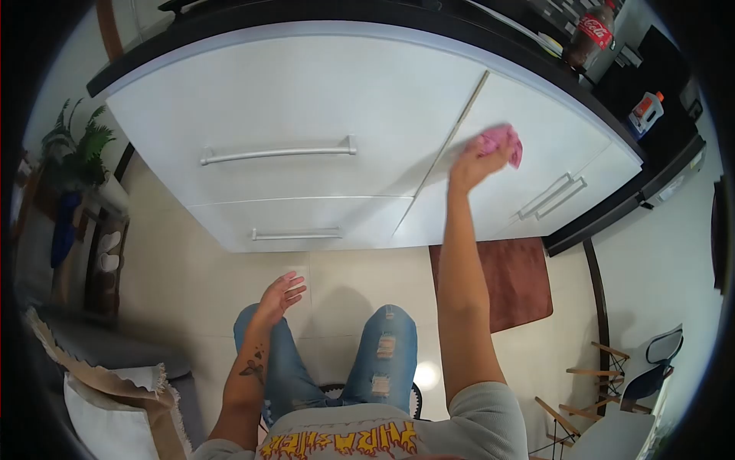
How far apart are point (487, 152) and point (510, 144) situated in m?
0.056

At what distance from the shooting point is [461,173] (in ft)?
1.226

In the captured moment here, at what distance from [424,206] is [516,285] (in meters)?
0.760

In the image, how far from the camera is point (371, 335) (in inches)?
23.87

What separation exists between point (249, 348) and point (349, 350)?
507 millimetres

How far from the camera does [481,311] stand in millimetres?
310

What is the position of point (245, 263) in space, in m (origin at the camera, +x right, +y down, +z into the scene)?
(-0.465, 0.104, 0.791)

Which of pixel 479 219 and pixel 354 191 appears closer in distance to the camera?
pixel 354 191

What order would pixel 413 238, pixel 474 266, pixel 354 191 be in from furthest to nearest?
1. pixel 413 238
2. pixel 354 191
3. pixel 474 266

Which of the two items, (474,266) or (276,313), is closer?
(474,266)

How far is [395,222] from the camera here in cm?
68.9

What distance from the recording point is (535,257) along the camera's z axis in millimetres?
1085

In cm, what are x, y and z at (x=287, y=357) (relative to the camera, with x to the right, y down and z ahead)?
(-19.4, 28.6, 48.1)

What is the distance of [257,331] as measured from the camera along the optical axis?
16.04 inches

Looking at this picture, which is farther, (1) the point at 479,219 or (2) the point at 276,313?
(1) the point at 479,219

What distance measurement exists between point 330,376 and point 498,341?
2.462ft

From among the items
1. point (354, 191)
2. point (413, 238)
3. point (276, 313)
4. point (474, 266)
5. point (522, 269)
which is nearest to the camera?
point (474, 266)

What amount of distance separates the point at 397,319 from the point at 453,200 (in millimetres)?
384

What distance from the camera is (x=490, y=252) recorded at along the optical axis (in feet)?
3.448

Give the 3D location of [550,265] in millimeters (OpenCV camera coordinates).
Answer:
(1074, 173, 1088)

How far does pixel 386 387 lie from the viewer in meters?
0.495

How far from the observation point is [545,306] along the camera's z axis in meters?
0.966

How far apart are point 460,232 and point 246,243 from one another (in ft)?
1.892
